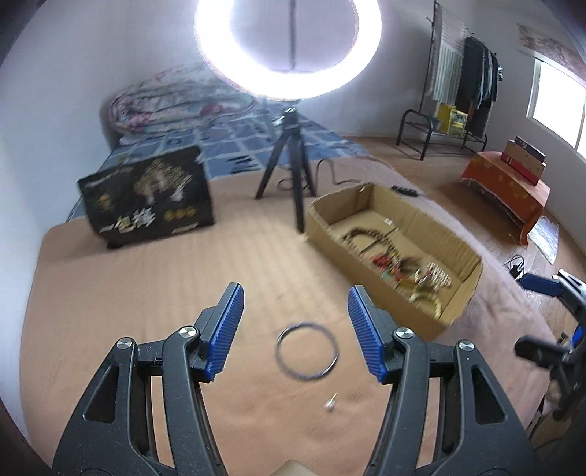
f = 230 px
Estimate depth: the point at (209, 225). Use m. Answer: roughly 0.380 meters
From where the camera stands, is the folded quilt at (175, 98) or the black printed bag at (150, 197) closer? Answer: the black printed bag
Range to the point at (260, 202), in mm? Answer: roughly 444 millimeters
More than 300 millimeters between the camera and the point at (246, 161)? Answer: yes
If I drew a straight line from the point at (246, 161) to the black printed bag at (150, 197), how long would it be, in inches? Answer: roughly 13.9 inches
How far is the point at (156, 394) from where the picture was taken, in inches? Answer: roughly 6.5 inches
